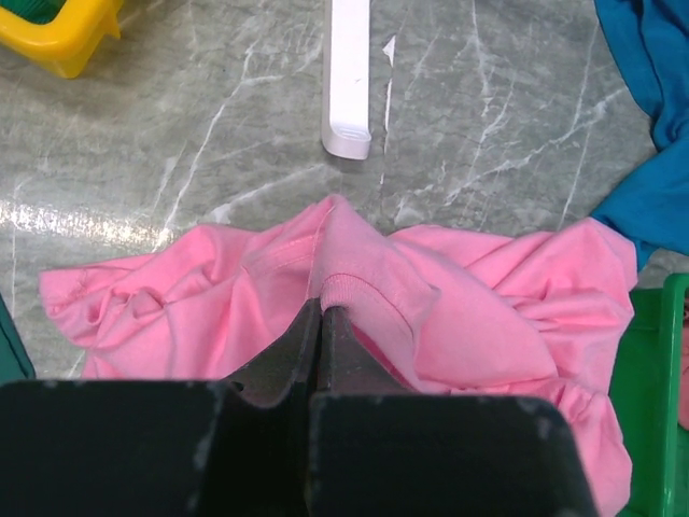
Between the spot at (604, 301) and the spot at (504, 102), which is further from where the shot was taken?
spot at (504, 102)
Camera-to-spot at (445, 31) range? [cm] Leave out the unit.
35.1
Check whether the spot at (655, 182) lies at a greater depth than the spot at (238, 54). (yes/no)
Yes
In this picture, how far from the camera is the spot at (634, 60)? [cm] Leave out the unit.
42.4
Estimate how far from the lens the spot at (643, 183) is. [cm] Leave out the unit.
39.0
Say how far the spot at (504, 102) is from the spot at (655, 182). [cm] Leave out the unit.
16.6
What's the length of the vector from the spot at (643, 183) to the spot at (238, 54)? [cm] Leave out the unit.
37.4
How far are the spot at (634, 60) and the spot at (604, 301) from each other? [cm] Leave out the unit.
28.0
